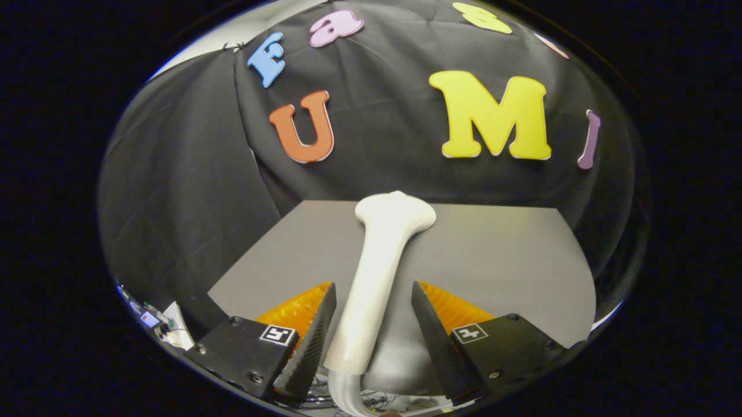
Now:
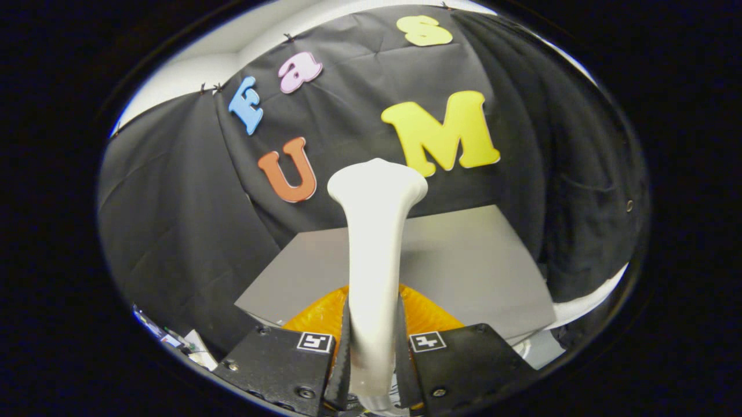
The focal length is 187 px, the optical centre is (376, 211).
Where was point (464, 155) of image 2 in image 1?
[515, 143]
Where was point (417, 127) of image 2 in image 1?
[470, 99]
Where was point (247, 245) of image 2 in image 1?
[242, 209]
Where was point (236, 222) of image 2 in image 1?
[234, 183]
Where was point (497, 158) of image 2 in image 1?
[548, 156]
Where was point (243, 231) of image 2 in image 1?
[240, 194]
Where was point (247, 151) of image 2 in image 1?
[259, 104]
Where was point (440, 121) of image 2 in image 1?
[497, 100]
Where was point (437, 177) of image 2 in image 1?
[481, 160]
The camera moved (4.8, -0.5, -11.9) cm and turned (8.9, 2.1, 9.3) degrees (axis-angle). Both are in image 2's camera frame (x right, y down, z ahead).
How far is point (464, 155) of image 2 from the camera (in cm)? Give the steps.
Match in image 1: (515, 143)
Lens distortion: too large to triangulate
Estimated depth ≈ 56.2 cm
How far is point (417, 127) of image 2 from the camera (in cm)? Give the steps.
Match in image 1: (470, 99)
Lens distortion: too large to triangulate
Estimated depth ≈ 54.0 cm
